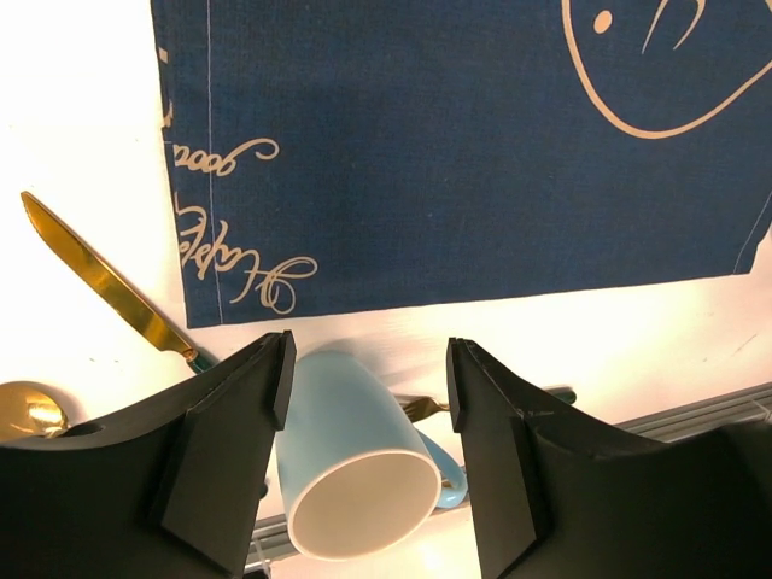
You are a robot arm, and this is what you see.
how much distance between gripper fingers and the knife
Reply in plain English.
roughly 178 mm
Do I correct left or right to get aligned with the gold spoon seen at <30, 413>? Reply in plain English.
Left.
What's the remaining forward stroke to the cloth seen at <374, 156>? Reply in plain English.
About 141 mm, forward only.
gripper axis vs the cloth: inside 15 mm? Write 1 for yes and 0 for no.
0
